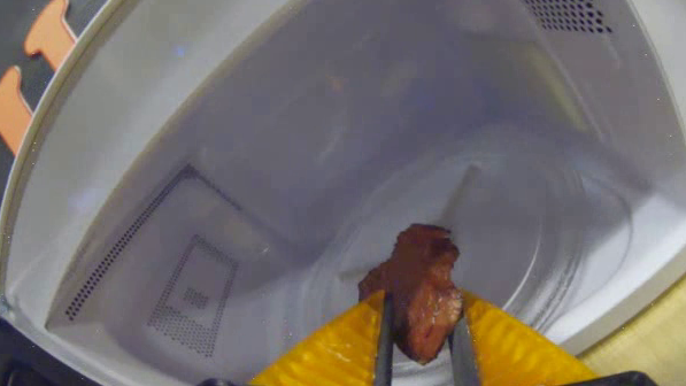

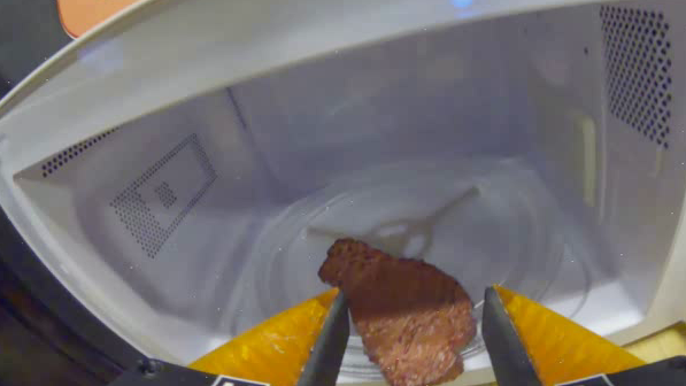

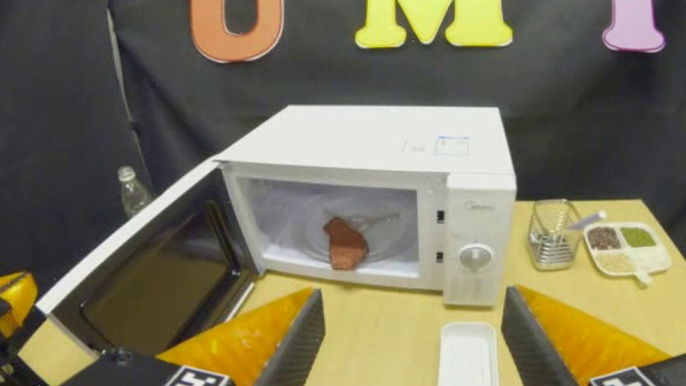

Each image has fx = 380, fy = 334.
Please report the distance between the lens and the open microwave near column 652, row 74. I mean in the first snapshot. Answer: 3 inches.
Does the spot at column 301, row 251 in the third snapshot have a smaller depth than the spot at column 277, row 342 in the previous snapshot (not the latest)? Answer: Nope.
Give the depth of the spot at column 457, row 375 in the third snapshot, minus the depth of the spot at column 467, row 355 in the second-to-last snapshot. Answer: 9 inches.
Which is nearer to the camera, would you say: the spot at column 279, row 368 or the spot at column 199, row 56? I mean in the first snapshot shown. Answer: The spot at column 199, row 56.
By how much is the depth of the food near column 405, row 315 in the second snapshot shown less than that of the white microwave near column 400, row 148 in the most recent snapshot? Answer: 12 inches.
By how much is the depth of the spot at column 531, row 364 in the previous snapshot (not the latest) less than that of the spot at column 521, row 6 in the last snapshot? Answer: 22 inches.
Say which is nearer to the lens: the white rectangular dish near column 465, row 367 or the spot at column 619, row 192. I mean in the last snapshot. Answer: The white rectangular dish near column 465, row 367.
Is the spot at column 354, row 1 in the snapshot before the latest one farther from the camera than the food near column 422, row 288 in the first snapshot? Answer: Nope.
